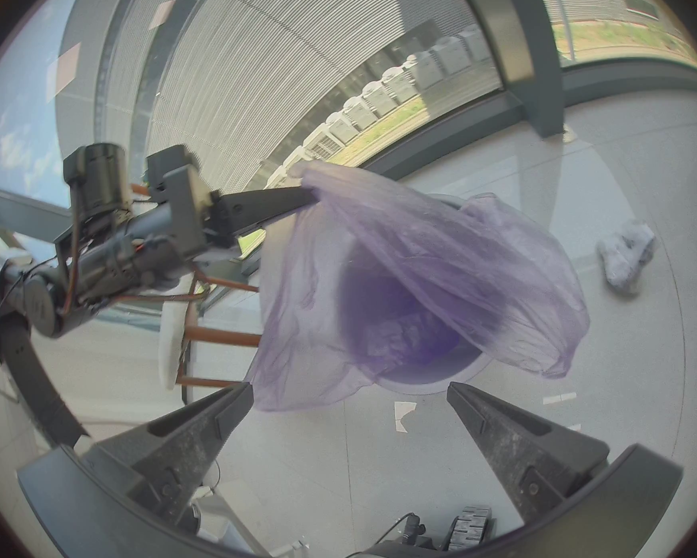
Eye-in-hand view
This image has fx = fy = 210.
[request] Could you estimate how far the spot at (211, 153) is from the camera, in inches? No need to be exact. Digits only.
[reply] 22
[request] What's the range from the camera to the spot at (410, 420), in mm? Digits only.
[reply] 388
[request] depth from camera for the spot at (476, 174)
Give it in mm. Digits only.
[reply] 402
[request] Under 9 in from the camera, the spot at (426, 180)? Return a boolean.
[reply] false
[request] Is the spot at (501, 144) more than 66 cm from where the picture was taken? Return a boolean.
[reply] false
